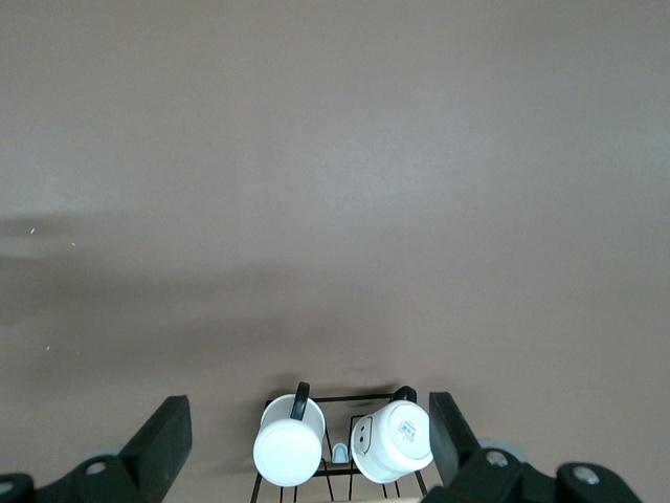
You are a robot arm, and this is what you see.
Give me the range from the camera to point (85,281).
625 millimetres.
Give the depth of point (238,213) relative to the camera.
622 millimetres.
Find the depth of point (138,308).
632 millimetres.
How far does point (229,330) lie from the point of view of this shot?
641 millimetres.
Find the distance between point (639,252) and the camera.
651 millimetres.
How far off is point (471,52) from whoever took this picture?
607 millimetres.
Distance of point (345,37) from the lens?
598 millimetres.
Next, the distance between point (238,213) and point (229,330).
186 millimetres.
